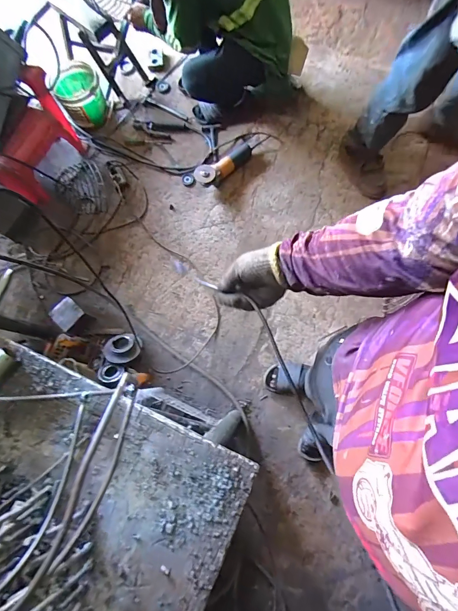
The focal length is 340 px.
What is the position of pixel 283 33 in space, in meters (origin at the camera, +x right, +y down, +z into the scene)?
(0.182, -0.913, 1.139)

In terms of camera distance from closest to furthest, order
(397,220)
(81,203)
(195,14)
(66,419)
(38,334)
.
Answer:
(397,220) → (66,419) → (195,14) → (38,334) → (81,203)

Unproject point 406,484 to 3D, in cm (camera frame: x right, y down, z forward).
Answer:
(13.2, 13.3, 25.2)

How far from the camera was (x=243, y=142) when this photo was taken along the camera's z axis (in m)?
1.43

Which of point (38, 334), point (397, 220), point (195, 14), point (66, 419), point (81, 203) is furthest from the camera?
point (81, 203)

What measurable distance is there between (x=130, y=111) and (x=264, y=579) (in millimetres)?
1878

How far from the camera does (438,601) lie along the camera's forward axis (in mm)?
233

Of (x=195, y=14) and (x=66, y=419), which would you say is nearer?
(x=66, y=419)

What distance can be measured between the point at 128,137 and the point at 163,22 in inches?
18.75

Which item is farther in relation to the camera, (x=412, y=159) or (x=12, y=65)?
(x=412, y=159)

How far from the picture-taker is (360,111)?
1.47 meters

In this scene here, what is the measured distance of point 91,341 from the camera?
1.27 metres

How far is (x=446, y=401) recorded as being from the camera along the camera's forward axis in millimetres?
217

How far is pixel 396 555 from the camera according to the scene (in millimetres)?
261

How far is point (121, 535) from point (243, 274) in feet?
1.21

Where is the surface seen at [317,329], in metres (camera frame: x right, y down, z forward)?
(0.333, 0.089, 1.276)

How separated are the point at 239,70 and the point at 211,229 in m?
0.56

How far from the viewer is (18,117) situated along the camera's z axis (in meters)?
1.27

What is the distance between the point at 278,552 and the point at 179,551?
0.98m

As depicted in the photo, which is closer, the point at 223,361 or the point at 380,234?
the point at 380,234

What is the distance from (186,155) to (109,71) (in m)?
0.49

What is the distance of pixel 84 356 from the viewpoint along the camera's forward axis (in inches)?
48.26

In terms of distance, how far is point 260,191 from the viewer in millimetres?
1437
